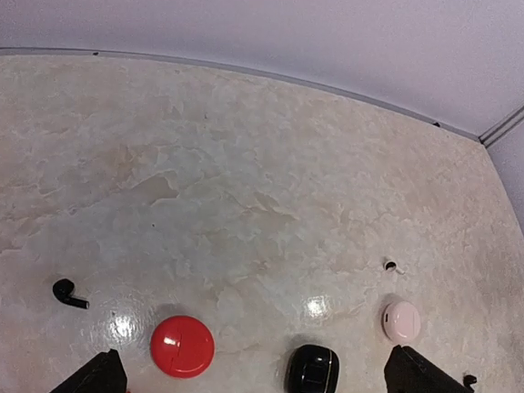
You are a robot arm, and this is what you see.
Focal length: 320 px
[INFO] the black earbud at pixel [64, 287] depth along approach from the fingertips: 4.3 inches
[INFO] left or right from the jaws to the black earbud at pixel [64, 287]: left
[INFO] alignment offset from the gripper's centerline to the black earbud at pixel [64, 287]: left: 5.7 inches / down: 2.4 inches
